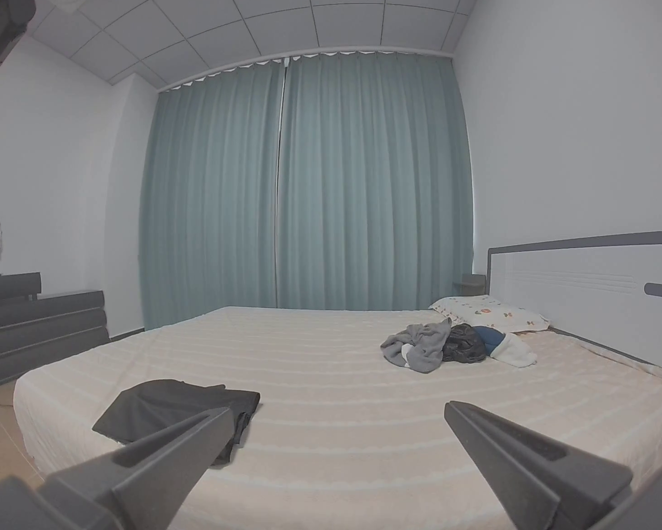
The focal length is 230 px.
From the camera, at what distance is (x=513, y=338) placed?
0.618m

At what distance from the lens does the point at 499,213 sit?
145.6 centimetres

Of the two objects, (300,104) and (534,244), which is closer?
(534,244)

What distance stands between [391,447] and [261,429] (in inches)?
9.55

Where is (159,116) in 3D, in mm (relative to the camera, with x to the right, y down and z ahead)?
(-2010, -1821, 2196)

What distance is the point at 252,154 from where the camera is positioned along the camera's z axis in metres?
2.047

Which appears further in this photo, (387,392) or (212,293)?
(212,293)

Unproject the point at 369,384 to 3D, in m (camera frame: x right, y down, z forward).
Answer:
(0.100, 0.303, 0.553)

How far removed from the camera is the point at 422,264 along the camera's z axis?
1.903m

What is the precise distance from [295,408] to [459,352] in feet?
1.761

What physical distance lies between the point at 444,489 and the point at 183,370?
0.705 meters

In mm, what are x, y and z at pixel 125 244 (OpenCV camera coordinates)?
(-2139, -273, 1996)

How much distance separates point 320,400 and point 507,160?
1.790 meters

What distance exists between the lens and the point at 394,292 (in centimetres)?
191.7

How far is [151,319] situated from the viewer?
2152mm

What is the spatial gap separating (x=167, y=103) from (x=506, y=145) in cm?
341.5

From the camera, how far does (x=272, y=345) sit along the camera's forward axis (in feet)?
2.783

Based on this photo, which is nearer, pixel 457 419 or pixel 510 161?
pixel 457 419

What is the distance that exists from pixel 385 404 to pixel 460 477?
9.33 inches

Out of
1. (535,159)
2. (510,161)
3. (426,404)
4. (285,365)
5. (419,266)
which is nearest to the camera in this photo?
(426,404)

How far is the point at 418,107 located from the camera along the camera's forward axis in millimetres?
1893

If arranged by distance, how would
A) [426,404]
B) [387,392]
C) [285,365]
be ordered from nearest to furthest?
1. [426,404]
2. [387,392]
3. [285,365]

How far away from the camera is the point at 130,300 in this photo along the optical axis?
2017 millimetres
